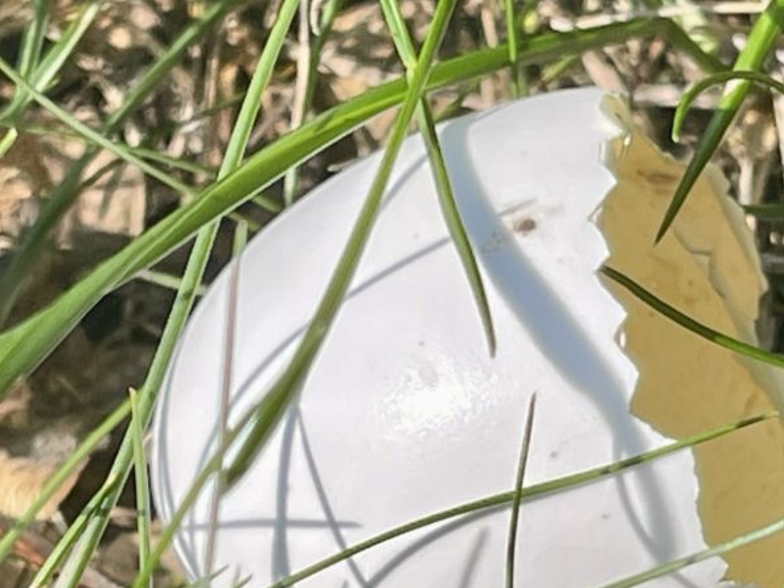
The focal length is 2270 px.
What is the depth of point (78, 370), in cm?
18.8
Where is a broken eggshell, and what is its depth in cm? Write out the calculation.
Location: (472, 414)
Edge pixels: (213, 582), (759, 268)
Span in the image = sqrt((759 - 213)^2 + (582 - 268)^2) = 630 px
Actual span ≈ 4.1 cm
Distance = focal length * actual span / span in the image = 2270 * 4.1 / 630 = 14.8 cm
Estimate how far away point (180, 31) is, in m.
0.194
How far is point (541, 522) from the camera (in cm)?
14.4
